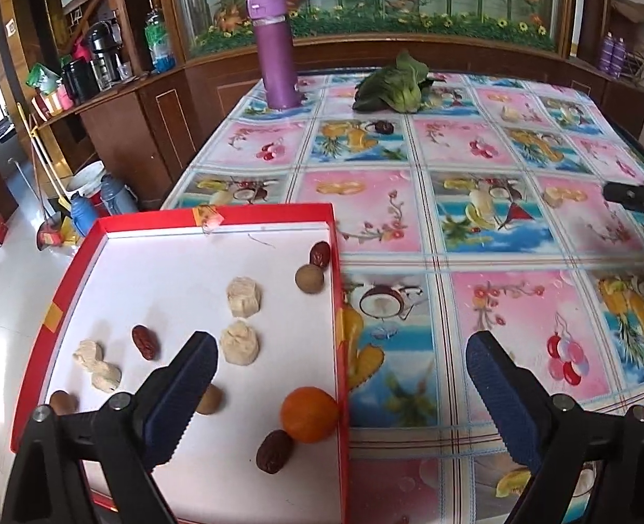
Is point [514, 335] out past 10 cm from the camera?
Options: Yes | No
Yes
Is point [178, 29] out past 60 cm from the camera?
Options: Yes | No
Yes
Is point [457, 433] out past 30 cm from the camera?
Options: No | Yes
No
